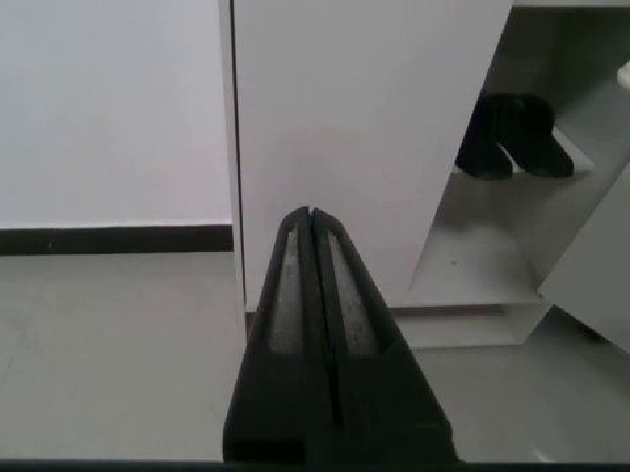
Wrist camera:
Need the closer of the spot at pixel (423, 148) and the black slippers located at (512, 138) to the camera.
the spot at pixel (423, 148)
Measure the spot at pixel (570, 424) to the black slippers located at (512, 138), straight line. No need to be exact. Say it as you would aloud.
fifty centimetres
Which object lies further away from the lens, the spot at pixel (528, 157) or the spot at pixel (407, 129)?
the spot at pixel (528, 157)
Measured from the camera, is the spot at pixel (608, 121) farther than the spot at pixel (570, 424)? Yes or no?
no
what is distance between the spot at pixel (423, 148) and the spot at pixel (563, 279)
No need to be exact. Say it as you would aloud.
thirty-seven centimetres
Give the 3D distance separating the spot at pixel (528, 157) and the spot at pixel (608, 121). No need to be exact. Say it as you would aloud.
eleven centimetres
Camera-to-spot at pixel (67, 188) range? No need to be exact. Say it as you would aloud.
seventy-nine centimetres
